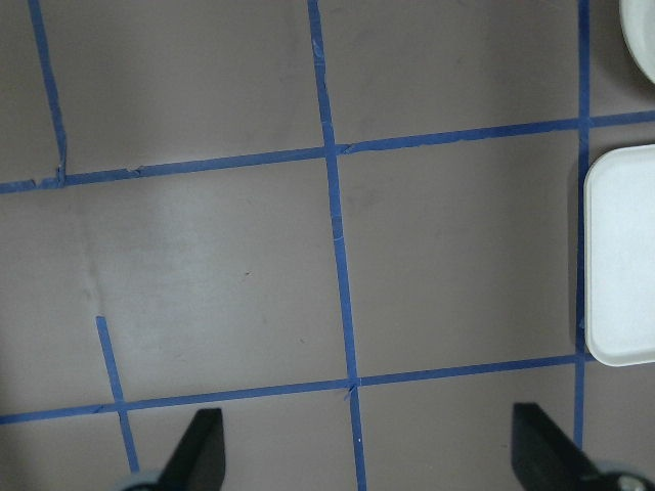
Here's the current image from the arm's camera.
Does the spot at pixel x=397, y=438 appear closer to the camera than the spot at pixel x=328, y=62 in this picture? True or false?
False.
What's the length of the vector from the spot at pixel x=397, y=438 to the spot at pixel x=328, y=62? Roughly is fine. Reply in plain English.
From the spot at pixel x=397, y=438 to the spot at pixel x=328, y=62 it is 39 centimetres.
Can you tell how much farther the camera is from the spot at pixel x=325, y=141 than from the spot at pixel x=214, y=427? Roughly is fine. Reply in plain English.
Seen from the camera, the spot at pixel x=325, y=141 lies further off than the spot at pixel x=214, y=427 by about 31 centimetres.
